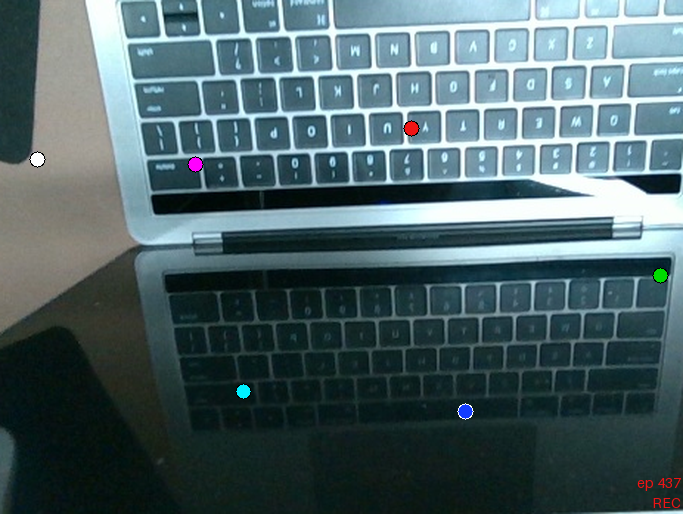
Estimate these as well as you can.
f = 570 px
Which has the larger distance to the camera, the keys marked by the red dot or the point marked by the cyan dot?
the keys marked by the red dot
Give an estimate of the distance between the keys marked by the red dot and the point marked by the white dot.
19.2 cm
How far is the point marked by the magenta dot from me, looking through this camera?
29.4 cm
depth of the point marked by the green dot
23.5 cm
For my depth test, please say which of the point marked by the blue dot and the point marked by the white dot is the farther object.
the point marked by the white dot
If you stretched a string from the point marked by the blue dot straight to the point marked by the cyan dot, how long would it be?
6.8 cm
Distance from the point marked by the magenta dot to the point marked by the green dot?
22.5 cm
